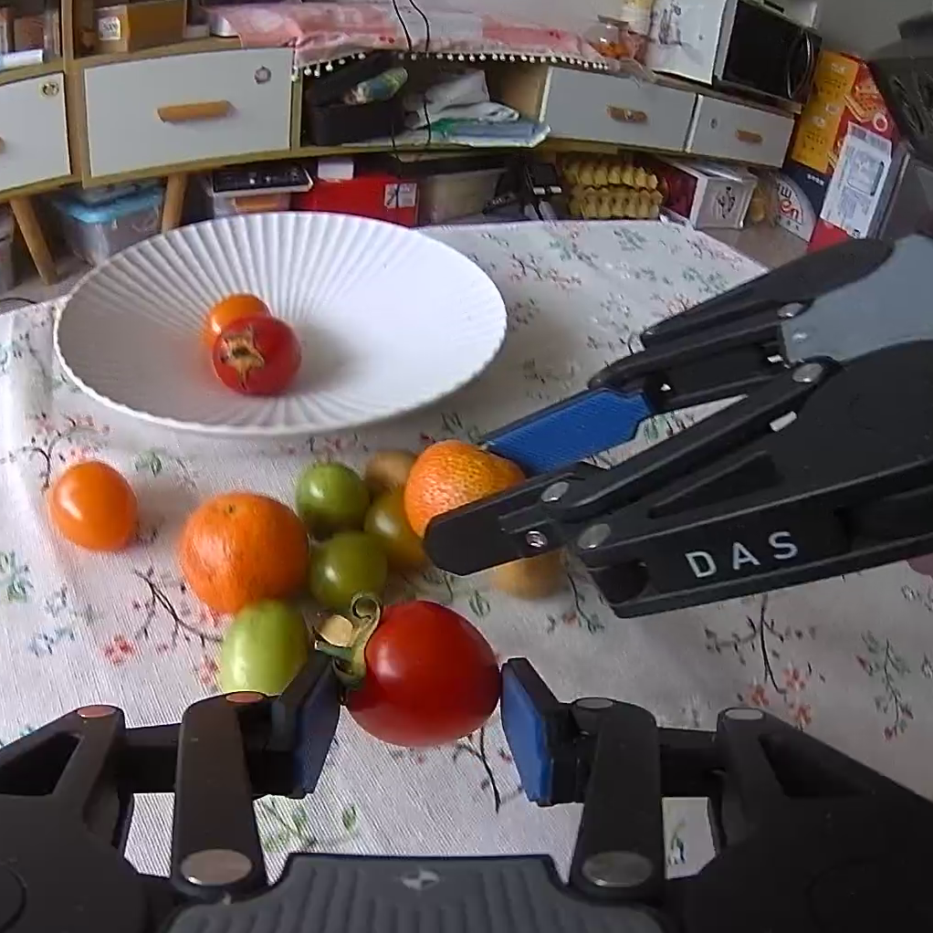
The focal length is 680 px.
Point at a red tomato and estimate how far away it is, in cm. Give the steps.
Location: (431, 686)
Edges: (406, 746), (454, 613)
Apparent size = sqrt((454 - 406)^2 + (746 - 613)^2) = 141 px
True size: about 3.1 cm
Distance = focal length * true size / apparent size = 680 * 3.1 / 141 = 15.0 cm
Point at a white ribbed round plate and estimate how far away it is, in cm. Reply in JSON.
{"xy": [395, 319], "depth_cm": 32.9}
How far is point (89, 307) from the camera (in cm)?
28.3
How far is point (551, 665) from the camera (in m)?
0.22
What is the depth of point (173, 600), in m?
0.22
